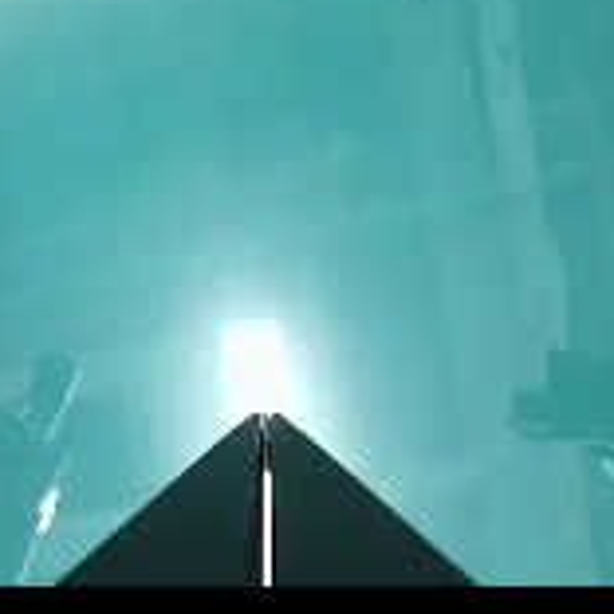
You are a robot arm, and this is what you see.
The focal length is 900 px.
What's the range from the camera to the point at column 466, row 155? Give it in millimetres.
419 mm.
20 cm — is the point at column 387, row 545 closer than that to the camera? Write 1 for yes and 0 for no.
1
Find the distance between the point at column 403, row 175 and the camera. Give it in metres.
0.427 m.
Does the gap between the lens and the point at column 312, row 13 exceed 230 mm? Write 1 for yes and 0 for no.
1
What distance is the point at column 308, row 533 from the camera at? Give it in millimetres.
117 mm.
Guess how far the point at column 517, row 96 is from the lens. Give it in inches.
16.2 in.
